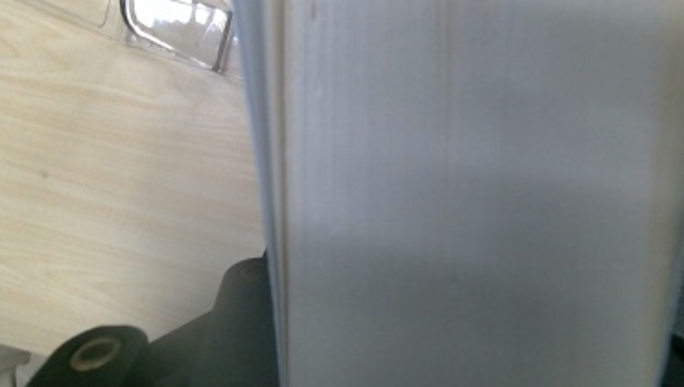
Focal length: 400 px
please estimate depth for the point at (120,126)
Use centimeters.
31.6 centimeters
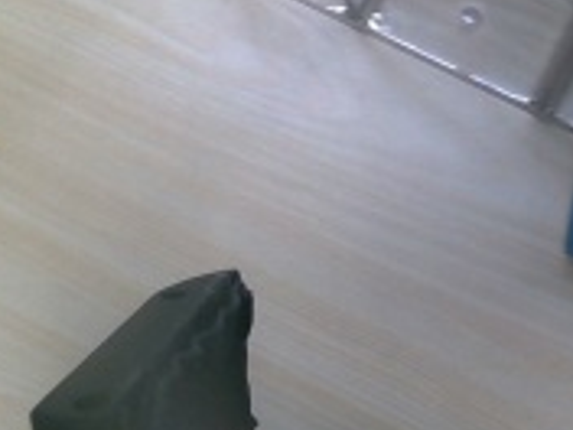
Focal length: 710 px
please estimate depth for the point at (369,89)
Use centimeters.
27.6 centimeters
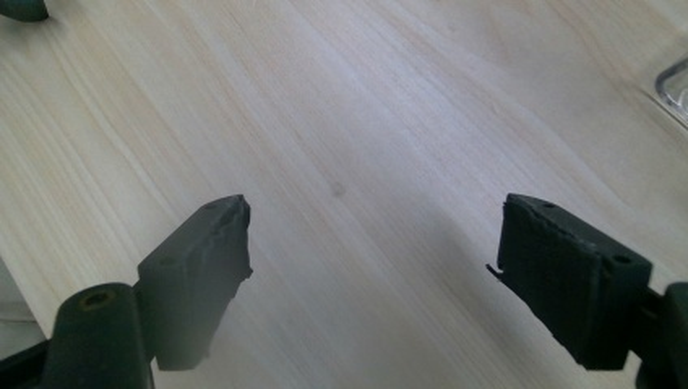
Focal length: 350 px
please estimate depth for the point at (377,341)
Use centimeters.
14.1 centimeters
